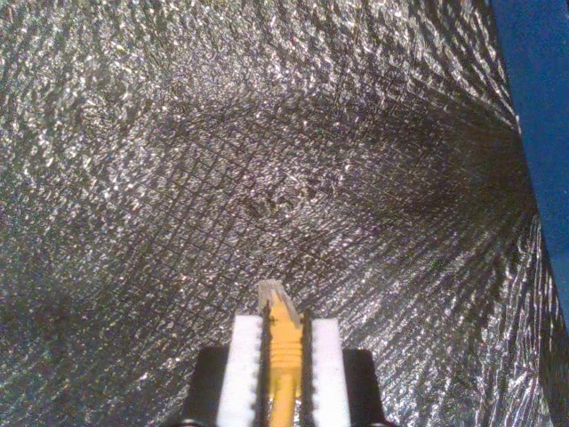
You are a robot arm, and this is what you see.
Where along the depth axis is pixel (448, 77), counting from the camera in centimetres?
Approx. 33.5 cm
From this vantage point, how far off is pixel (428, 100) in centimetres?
Approx. 33.4 cm
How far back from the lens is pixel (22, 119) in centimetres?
Approx. 30.9 cm
